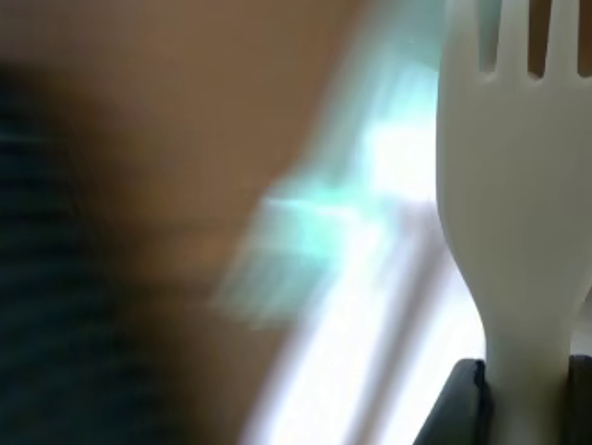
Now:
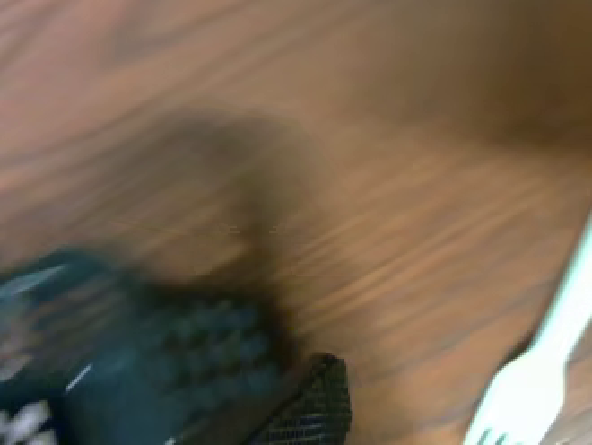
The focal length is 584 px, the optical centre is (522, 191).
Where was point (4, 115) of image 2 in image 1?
out of view
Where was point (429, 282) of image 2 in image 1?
[216, 79]
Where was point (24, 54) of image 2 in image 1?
out of view
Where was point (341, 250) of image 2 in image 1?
[121, 36]
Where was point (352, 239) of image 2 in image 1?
[132, 24]
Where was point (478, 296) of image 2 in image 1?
[267, 99]
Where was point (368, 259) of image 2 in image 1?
[150, 48]
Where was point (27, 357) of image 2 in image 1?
out of view
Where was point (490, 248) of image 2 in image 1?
[282, 46]
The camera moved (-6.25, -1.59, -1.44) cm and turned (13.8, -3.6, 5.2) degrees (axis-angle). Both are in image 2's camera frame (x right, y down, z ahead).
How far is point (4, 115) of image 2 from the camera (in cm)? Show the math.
Same point in image 1: out of view, so can't triangulate
Estimated depth ≈ 28.6 cm
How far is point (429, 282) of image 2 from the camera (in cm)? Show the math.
Same point in image 1: (216, 79)
Lens distortion: small
Without the rotation = (216, 79) rotated by (-13.8, 3.6, -5.2) degrees = (262, 247)
Disparity in x = 262 − 429 = -167 px
Pixels from centre = 262 − 522 = -260 px
Depth = (focal length × move right − pixels from centre × move ahead) ÷ disparity = (584 × (-6.25) − (-260) × (-1.44)) ÷ (-167) = (-3650 − 374.4) ÷ (-167) = -4024.4 ÷ (-167) = 24.1 cm
